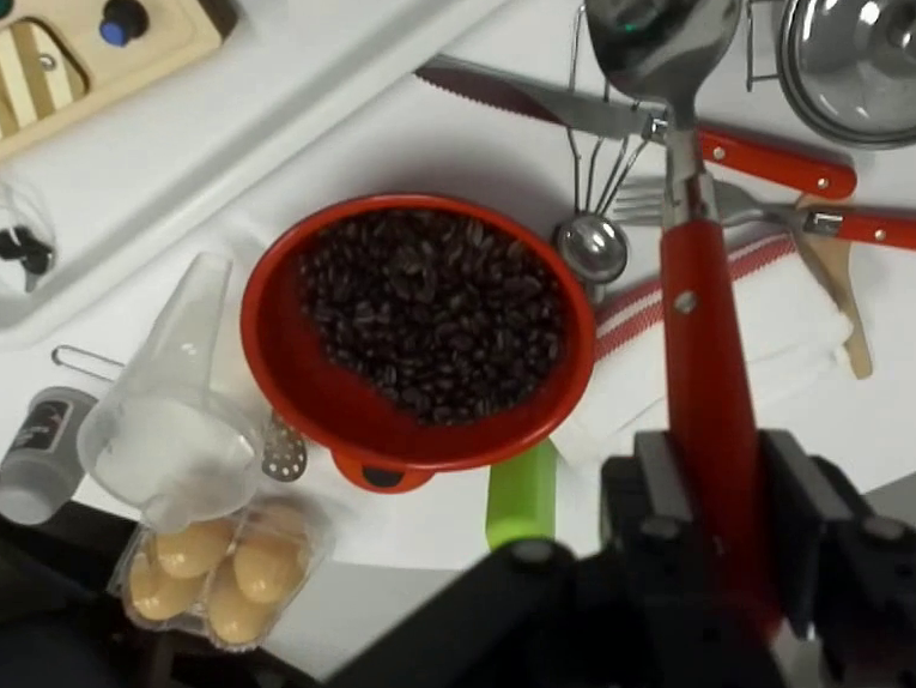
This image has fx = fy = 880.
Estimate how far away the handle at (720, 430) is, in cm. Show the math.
True size ≈ 1.5 cm
Edges: (673, 438), (755, 425)
Size in pixels = √((755 - 673)² + (438 - 425)²) = 83 px
Distance from the camera = focal length · true size / size in pixels = 880 · 1.5 / 83 = 15.9 cm
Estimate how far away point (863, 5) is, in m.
0.32
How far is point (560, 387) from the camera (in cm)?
42.9
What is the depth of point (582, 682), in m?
0.12
